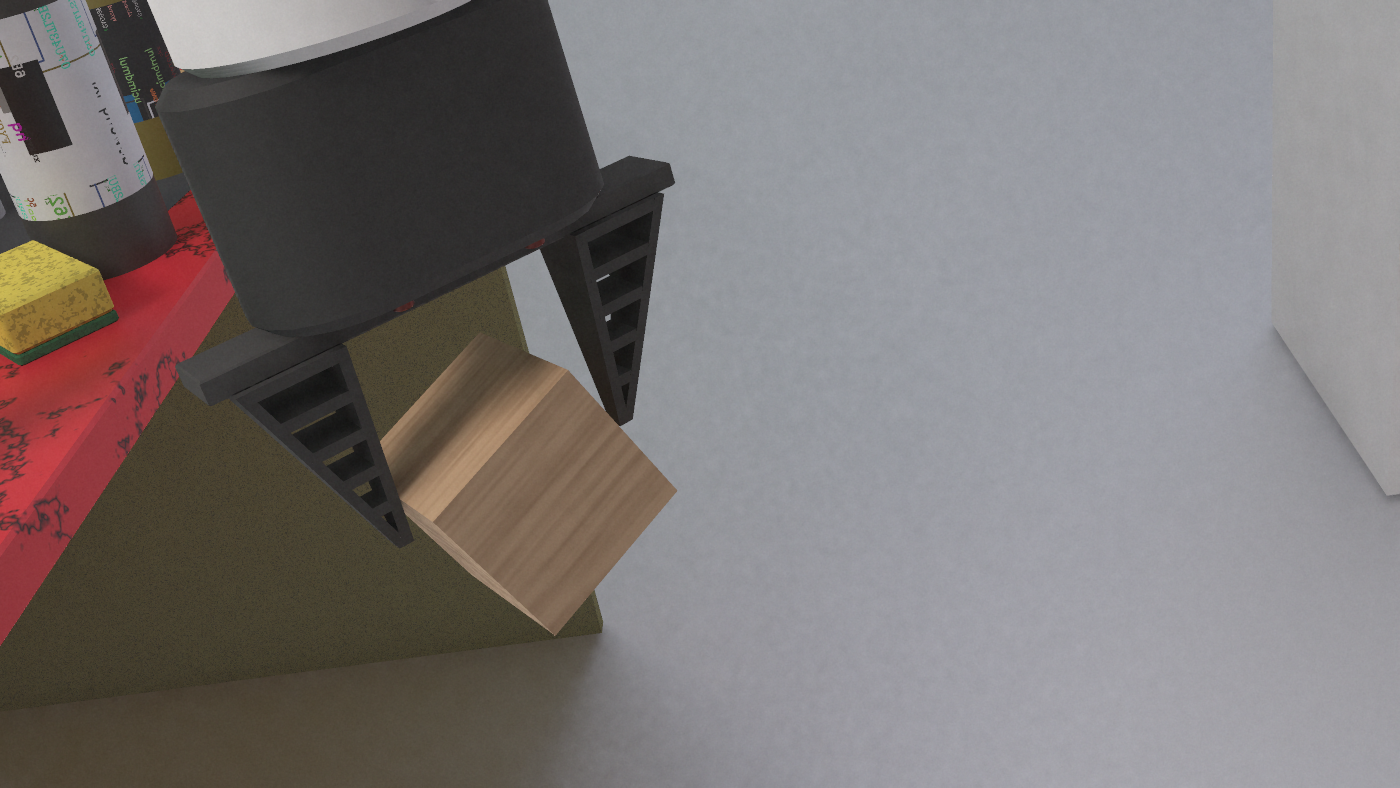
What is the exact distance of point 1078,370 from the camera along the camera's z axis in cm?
201.8

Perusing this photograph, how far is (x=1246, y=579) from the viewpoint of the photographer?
1592 millimetres

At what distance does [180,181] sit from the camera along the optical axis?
0.973 m

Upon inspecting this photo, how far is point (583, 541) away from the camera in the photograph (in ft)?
1.174

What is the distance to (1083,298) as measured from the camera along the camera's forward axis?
2188 mm

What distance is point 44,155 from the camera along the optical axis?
805 millimetres

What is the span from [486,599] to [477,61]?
1.428 m

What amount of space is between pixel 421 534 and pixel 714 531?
0.381m

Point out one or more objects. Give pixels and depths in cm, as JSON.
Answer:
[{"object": "cube", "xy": [523, 478], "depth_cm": 34.4}]

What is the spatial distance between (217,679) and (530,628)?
0.385m

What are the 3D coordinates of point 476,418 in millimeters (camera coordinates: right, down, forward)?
(-53, 6, 354)

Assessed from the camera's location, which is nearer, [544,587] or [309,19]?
[309,19]

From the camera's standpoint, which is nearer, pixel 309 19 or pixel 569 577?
pixel 309 19

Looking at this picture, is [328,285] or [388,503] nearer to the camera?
[328,285]

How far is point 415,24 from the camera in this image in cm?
29.4

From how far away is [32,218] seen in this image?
0.828 meters

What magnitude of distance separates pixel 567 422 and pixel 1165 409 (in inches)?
65.78

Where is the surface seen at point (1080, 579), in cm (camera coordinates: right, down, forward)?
(41.8, 20.4, 164.2)
